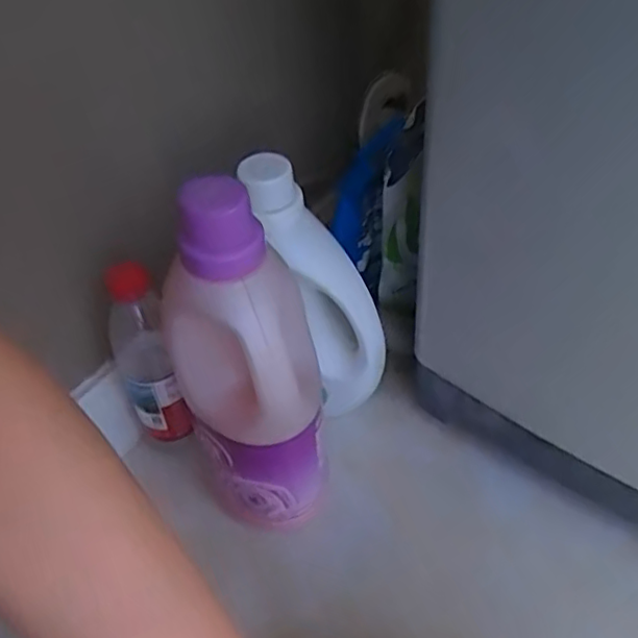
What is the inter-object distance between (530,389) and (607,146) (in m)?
0.227

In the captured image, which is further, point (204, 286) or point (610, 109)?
point (610, 109)

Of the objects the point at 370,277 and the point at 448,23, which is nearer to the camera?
the point at 448,23

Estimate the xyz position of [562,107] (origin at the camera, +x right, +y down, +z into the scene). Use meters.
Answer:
(0.186, -0.161, 0.516)

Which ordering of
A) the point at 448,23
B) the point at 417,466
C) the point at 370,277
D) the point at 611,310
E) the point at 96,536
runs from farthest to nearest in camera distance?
1. the point at 370,277
2. the point at 417,466
3. the point at 611,310
4. the point at 448,23
5. the point at 96,536

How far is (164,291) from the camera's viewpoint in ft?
1.681

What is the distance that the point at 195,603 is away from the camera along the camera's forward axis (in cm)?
23.1

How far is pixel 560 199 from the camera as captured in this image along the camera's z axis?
0.555 m

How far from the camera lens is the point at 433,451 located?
2.213 feet

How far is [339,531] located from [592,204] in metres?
0.355

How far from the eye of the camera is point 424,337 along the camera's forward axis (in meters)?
0.619

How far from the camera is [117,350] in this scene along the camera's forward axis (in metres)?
0.618

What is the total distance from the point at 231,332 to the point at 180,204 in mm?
101

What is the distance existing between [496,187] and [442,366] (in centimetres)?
18.3

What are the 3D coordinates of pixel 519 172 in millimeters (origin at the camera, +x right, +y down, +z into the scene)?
(159, -116, 536)

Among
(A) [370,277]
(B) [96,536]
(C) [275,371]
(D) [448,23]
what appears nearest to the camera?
(B) [96,536]

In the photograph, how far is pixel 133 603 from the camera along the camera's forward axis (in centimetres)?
22.4

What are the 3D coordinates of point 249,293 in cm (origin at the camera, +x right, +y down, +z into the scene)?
(-4.8, -1.8, 46.6)

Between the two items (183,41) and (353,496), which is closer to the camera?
(183,41)

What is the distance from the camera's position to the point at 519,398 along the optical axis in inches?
25.13

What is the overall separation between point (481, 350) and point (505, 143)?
7.78 inches

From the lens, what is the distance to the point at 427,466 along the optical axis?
66.0cm

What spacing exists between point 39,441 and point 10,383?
0.077ft
